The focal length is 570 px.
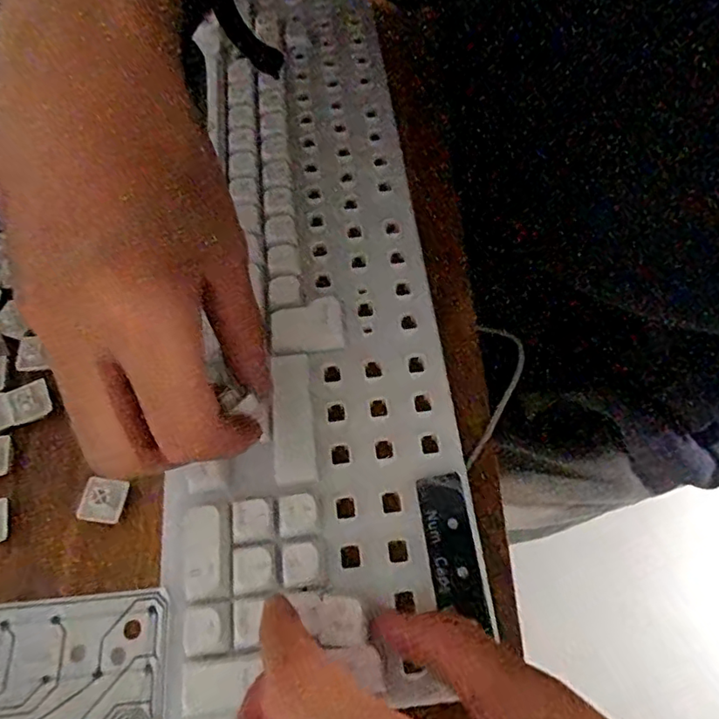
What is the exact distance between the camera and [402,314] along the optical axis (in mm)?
276

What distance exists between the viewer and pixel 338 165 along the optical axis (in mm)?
317

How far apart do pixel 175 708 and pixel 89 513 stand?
3.25 inches

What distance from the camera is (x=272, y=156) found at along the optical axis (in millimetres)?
317

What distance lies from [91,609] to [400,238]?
21.5 centimetres

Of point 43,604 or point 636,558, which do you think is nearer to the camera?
point 43,604

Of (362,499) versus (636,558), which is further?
(636,558)

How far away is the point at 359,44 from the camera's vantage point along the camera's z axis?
1.180ft

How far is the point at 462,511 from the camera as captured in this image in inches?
9.10

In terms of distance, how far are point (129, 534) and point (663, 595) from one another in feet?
1.289

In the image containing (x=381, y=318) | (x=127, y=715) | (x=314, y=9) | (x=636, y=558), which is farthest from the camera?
(x=636, y=558)

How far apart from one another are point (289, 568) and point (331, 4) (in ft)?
1.182

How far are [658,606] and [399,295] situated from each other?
0.333 metres

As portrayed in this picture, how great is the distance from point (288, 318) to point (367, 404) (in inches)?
2.22

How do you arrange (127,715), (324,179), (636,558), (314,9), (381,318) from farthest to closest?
(636,558), (314,9), (324,179), (381,318), (127,715)

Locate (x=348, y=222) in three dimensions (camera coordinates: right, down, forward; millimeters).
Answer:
(-6, -73, 300)

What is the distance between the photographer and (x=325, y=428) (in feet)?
0.821

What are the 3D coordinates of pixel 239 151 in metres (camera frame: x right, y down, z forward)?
(-0.068, -0.119, 0.318)

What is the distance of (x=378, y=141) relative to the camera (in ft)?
1.063

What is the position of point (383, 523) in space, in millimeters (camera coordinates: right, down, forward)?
(10, 67, 234)

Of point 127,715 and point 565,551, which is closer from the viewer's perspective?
point 127,715

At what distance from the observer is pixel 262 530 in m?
0.233

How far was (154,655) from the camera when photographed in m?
0.216
